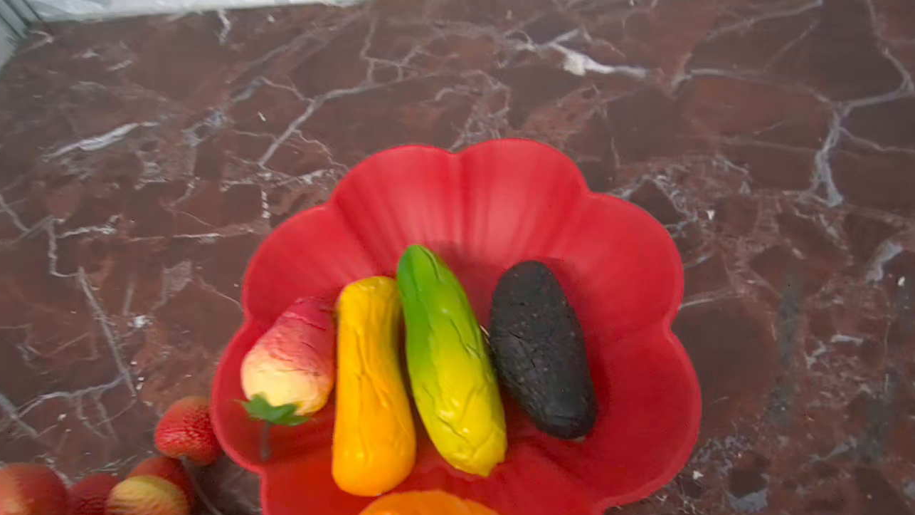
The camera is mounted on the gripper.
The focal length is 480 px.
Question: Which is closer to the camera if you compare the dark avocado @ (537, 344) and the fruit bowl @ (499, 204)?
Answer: Looks like the dark avocado.

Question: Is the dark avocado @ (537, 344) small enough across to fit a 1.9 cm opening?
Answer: Nope.

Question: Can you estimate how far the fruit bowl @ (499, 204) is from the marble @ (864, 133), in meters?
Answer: About 0.245 m.

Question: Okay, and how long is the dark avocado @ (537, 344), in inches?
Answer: It's about 3.5 in long.

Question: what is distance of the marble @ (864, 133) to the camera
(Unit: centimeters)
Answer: About 31.5 cm from the camera.

